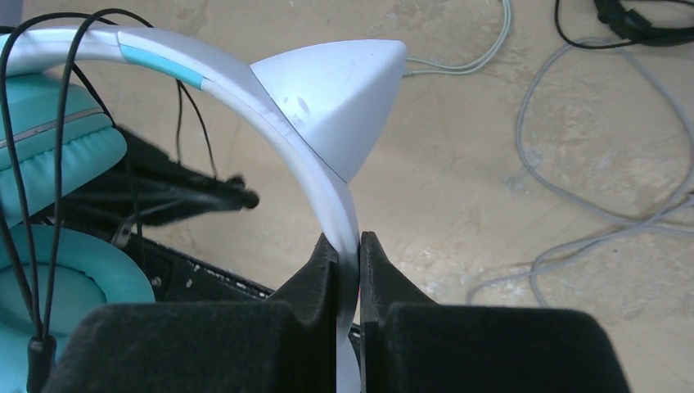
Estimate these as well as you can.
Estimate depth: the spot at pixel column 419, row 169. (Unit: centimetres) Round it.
Approximately 44 cm.
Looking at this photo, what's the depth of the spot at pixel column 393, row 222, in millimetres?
About 460 mm.
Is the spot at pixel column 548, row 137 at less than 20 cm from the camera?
no
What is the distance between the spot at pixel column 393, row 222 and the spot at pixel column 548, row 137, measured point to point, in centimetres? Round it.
My estimate is 21 cm.
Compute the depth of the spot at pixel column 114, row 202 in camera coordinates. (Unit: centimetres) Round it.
That's 23 cm.
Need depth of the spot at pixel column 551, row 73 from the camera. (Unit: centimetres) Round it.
Roughly 39 cm.
